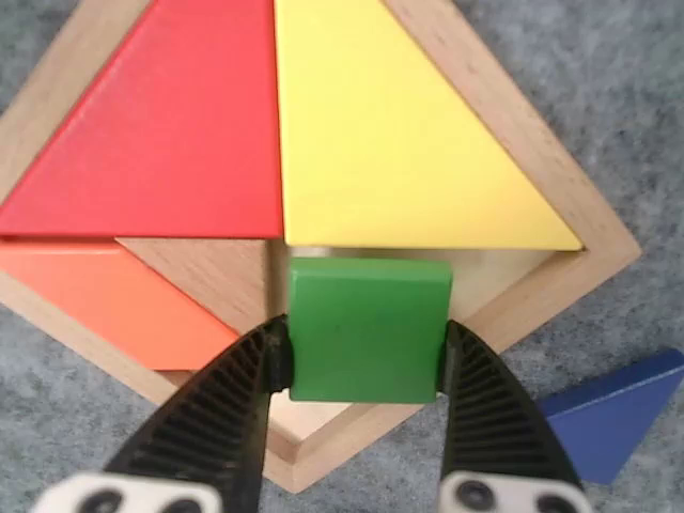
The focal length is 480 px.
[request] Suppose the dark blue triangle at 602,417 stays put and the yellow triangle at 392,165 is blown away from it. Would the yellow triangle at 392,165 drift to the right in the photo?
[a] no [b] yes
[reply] [a] no
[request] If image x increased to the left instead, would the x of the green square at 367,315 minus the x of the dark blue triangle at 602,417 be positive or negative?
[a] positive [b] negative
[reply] [a] positive
